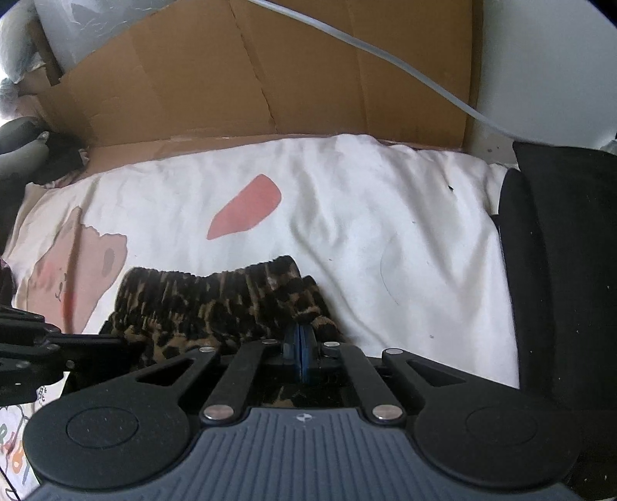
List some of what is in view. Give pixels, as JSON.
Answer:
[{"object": "leopard-print garment", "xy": [216, 301]}]

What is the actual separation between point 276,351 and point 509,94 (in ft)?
0.995

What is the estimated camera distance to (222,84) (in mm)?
301

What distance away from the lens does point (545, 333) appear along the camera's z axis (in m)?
0.119

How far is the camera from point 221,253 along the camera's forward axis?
0.746 ft

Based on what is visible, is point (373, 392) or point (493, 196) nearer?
point (373, 392)

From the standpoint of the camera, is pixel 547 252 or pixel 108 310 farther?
pixel 108 310

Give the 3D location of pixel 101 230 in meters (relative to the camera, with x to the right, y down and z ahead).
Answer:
(-0.248, -0.039, 0.287)

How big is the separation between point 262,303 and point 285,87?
24.7 cm

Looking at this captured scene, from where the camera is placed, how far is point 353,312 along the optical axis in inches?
6.99

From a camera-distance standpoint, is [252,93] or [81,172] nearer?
[252,93]

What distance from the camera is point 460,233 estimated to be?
0.190 m

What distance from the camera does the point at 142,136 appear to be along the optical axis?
1.425ft

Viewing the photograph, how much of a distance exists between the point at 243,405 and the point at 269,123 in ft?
1.124

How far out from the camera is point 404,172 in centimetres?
22.3

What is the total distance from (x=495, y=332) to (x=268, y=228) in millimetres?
183

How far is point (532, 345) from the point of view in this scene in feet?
0.400

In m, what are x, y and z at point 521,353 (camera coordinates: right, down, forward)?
(0.124, 0.052, 0.125)
